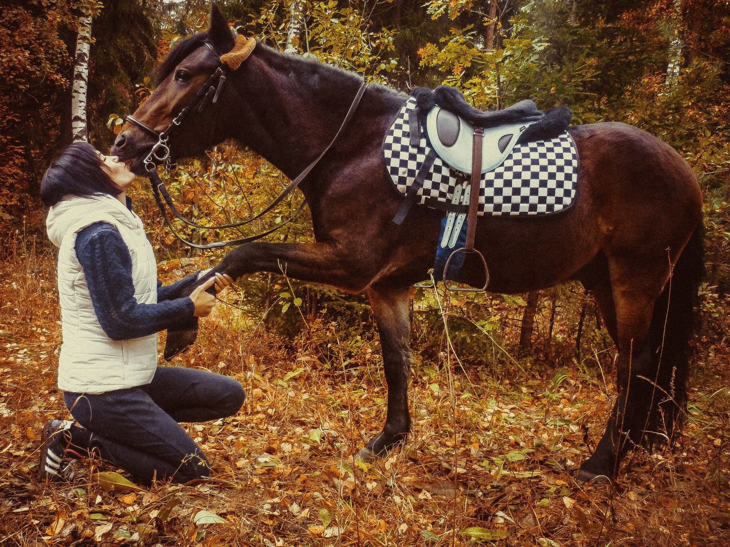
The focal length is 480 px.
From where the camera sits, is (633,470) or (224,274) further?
(633,470)

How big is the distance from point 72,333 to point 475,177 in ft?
7.55

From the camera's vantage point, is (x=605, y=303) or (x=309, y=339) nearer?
(x=605, y=303)

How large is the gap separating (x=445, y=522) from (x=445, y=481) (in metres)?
0.64

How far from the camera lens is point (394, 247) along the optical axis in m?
2.76

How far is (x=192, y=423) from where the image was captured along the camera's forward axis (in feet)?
11.4

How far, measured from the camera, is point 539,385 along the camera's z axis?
17.2ft

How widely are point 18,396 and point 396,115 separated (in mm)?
3593

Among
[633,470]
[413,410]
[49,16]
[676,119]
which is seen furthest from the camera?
[49,16]

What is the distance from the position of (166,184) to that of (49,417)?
355 cm

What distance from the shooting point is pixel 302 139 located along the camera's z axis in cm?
286

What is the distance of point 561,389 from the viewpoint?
17.0 ft

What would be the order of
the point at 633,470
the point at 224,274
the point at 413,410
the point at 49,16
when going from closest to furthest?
1. the point at 224,274
2. the point at 633,470
3. the point at 413,410
4. the point at 49,16

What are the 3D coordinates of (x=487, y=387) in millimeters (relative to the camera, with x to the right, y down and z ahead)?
(1276, 1186, 4957)

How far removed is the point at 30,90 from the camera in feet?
32.9

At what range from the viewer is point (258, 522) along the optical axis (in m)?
2.28

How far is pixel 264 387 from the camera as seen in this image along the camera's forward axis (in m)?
4.23

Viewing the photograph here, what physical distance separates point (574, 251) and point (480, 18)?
11.1 metres

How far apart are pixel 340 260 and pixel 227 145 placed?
1.43m

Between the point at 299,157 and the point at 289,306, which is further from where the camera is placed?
the point at 289,306

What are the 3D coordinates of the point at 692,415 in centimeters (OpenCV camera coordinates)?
(248, 108, 360)

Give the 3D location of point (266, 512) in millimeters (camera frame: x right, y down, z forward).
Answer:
(-499, 1212, 2414)

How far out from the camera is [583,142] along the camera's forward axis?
291 cm
